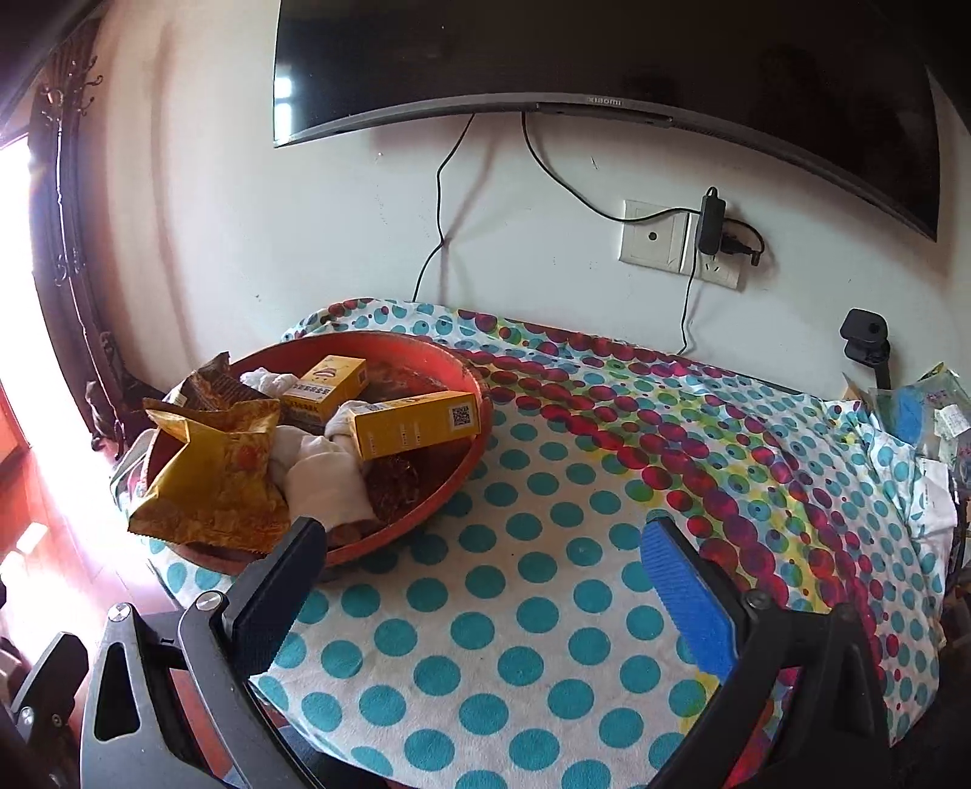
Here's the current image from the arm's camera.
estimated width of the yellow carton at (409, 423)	3 cm
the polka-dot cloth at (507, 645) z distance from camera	18 cm
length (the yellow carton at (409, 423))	9 cm
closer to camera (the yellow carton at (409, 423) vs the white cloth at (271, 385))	The yellow carton
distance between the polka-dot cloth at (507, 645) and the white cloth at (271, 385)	31 cm
